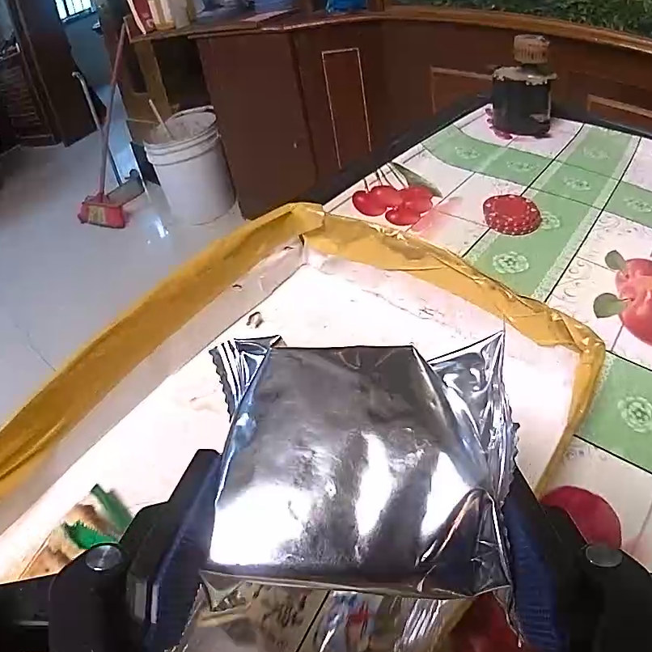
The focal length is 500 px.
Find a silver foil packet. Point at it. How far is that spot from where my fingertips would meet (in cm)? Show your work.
Where the fingertips would meet: at (354, 467), depth ≈ 12.9 cm
Silver foil packet: at (366, 467), depth ≈ 10.2 cm
Ahead = object depth - fingertip depth = 10.2 - 12.9 = -2.7 cm
Right of the fingertips ≈ 0.2 cm
Down from the fingertips ≈ -0.8 cm
Straight-line distance = √(ahead² + right² + down²) = √((-2.7)² + 0.2² + (-0.8)²) = 2.8 cm
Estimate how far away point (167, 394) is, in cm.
24.4
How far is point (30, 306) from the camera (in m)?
1.644
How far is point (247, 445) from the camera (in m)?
0.109
